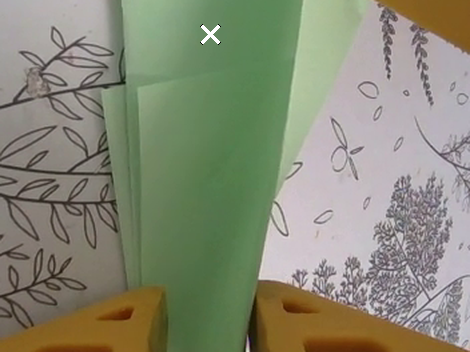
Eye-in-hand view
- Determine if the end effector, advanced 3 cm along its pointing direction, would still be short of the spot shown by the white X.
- No
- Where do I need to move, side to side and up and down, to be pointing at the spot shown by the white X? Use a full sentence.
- For the TCP to aim directly at the spot shown by the white X, the required in-plane correction is 0.0 cm right and 4.5 cm up.
